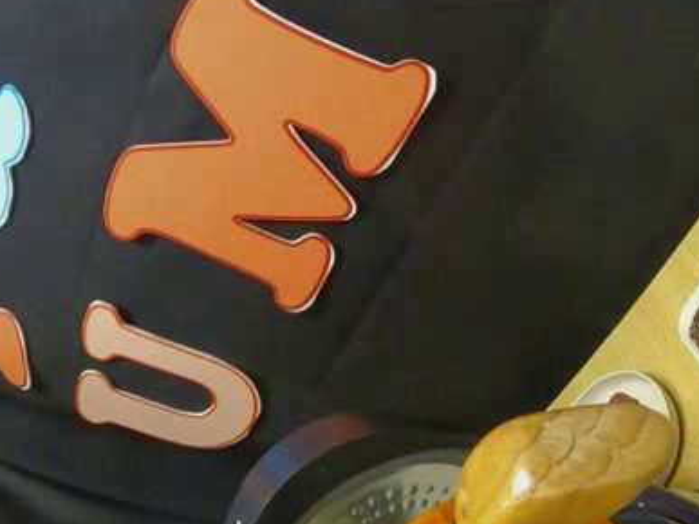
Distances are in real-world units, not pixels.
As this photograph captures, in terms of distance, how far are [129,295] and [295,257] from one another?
269 millimetres

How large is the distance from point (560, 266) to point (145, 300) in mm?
595

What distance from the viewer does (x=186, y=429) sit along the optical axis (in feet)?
3.14

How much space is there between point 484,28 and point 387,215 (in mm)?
286

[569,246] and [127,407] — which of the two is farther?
[127,407]

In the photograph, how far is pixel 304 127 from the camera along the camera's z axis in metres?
0.67

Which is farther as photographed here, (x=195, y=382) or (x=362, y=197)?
(x=195, y=382)

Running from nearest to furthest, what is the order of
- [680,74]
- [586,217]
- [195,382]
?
[680,74] → [586,217] → [195,382]

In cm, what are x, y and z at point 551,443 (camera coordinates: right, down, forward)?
(3.6, 3.9, 9.8)

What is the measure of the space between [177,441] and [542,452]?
3.303 feet

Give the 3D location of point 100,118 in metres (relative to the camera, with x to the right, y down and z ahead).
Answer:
(-0.329, -0.198, 0.671)

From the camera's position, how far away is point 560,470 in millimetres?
93

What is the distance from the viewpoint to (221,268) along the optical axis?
772 millimetres

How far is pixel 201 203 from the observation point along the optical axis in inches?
28.27

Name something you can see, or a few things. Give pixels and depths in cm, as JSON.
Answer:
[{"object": "pale round-bowled spoon", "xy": [564, 474], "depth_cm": 9.2}]

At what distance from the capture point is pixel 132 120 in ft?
2.20

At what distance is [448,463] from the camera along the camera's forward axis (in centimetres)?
31.8

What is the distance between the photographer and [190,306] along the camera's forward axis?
80.8 cm
